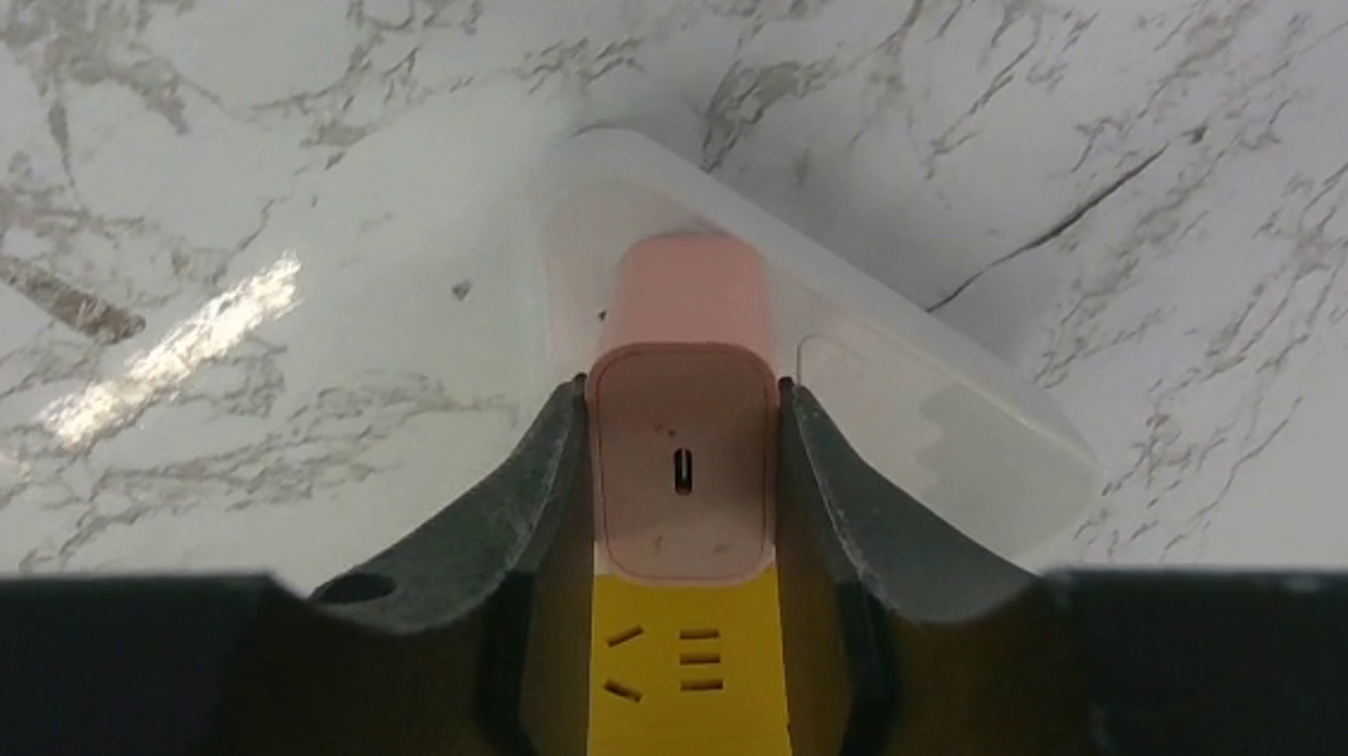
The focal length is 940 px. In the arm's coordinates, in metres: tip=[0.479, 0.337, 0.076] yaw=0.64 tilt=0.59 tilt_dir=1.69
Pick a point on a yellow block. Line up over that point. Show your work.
Yellow block: at (688, 676)
Going straight down, the gripper lands at: (689, 408)
Error right in the image ~ 0.000 m
Error up in the image ~ -0.056 m
Image right, in the arm's axes = (cos(yaw), sin(yaw)) = (cos(0.64), sin(0.64)) = (0.802, 0.597)
Image up, in the arm's axes = (-sin(yaw), cos(yaw)) = (-0.597, 0.802)
Move = error right * image right + error up * image up = 0.000 * (0.802, 0.597) + (-0.056) * (-0.597, 0.802) = (0.033, -0.045) m
New position = tip + move = (0.479, 0.337) + (0.033, -0.045) = (0.512, 0.292) m
Distance to move = sqrt(0.033**2 + (-0.045)**2) = 0.056 m
Lined up before moving (within 0.02 m)? 0.056 >= 0.02, so no
